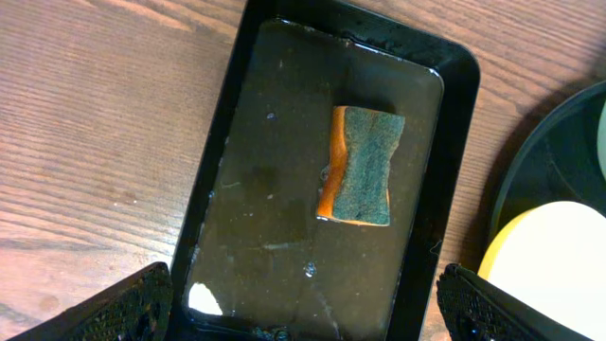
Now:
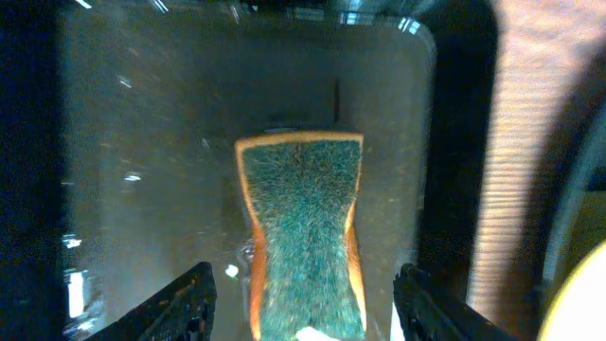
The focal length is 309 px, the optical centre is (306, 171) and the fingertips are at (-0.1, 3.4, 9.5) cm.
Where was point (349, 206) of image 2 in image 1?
[394, 148]
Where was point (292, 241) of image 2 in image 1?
[361, 161]
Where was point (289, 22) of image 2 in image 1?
[372, 53]
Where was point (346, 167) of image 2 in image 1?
[396, 127]
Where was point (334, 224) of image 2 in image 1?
[385, 155]
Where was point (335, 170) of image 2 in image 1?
[390, 129]
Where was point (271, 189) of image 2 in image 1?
[358, 129]
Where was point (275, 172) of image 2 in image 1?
[361, 122]
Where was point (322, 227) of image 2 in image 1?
[377, 158]
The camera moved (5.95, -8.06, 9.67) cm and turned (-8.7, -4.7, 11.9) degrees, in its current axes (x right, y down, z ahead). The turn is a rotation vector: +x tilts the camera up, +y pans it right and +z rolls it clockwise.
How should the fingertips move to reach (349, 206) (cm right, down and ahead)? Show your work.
Match in image 1: (394, 148)
Lens distortion: small
Without the rotation = (394, 148) rotated by (8.7, 4.7, -11.9) degrees = (413, 77)
Shift in y = 77 − 206 = -129 px
Pixels from centre = 77 − 171 = -94 px
Depth = (focal length × move down − pixels from centre × move ahead) ÷ shift = (309 × (-8.06) − (-94) × 9.67) ÷ (-129) = (-2490.54 − (-908.98)) ÷ (-129) = -1581.56 ÷ (-129) = 12.3 cm
Right of the camera = (x − centre x) × depth ÷ focal length = (349 − 306) × 12.3 ÷ 309 = 1.7 cm
Down from the camera = (y − centre y) × depth ÷ focal length = (206 − 171) × 12.3 ÷ 309 = 1.4 cm
From the fingertips = (right, down, depth) − fingertips = (1.7, 1.4, 12.3) − (-0.1, 3.4, 9.5) = (1.8, -2.0, 2.8) cm
Between the fingers? no
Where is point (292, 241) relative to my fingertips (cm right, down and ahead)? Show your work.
Match in image 1: (361, 161)
Lens distortion: small
Without the rotation = (361, 161) rotated by (8.7, 4.7, -11.9) degrees = (380, 99)
Shift in y = 99 − 241 = -142 px
Pixels from centre = 99 − 171 = -72 px
Depth = (focal length × move down − pixels from centre × move ahead) ÷ shift = (309 × (-8.06) − (-72) × 9.67) ÷ (-142) = (-2490.54 − (-696.24)) ÷ (-142) = -1794.3 ÷ (-142) = 12.6 cm
Right of the camera = (x − centre x) × depth ÷ focal length = (292 − 306) × 12.6 ÷ 309 = -0.6 cm
Down from the camera = (y − centre y) × depth ÷ focal length = (241 − 171) × 12.6 ÷ 309 = 2.9 cm
From the fingertips = (right, down, depth) − fingertips = (-0.6, 2.9, 12.6) − (-0.1, 3.4, 9.5) = (-0.5, -0.5, 3.1) cm
Between the fingers? no
